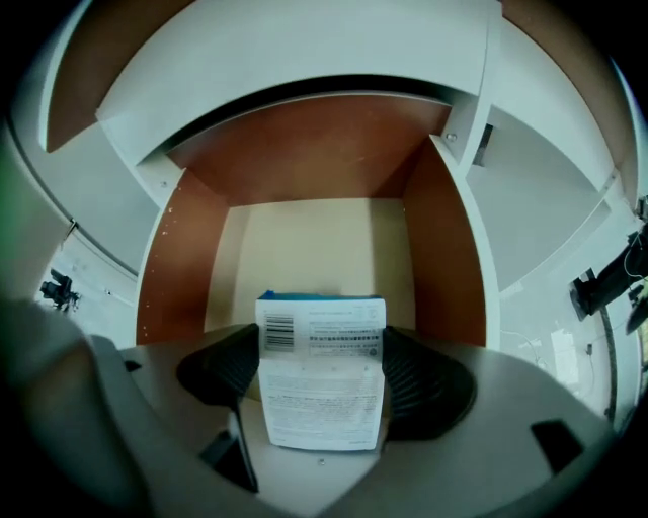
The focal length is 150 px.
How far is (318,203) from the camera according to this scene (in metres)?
0.203

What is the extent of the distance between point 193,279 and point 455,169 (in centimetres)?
29.8

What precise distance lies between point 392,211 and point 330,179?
0.089 m

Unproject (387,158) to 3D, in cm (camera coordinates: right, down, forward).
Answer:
(6.7, -10.1, 13.6)

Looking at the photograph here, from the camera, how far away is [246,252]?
0.650 feet

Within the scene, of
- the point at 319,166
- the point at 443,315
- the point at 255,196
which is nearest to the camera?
the point at 443,315

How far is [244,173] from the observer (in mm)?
163

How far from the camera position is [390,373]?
7.0cm

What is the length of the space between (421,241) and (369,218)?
7.0 cm

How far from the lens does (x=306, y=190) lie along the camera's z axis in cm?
19.3

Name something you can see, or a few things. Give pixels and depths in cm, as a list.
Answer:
- small box (321, 376): 8.4 cm

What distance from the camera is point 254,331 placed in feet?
0.274

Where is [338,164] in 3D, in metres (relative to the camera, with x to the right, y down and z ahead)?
(0.017, -0.098, 0.150)

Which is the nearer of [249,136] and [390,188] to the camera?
[249,136]

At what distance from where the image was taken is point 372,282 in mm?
164

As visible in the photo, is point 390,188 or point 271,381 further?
point 390,188

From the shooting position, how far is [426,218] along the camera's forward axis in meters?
0.131

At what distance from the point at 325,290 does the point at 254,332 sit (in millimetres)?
96
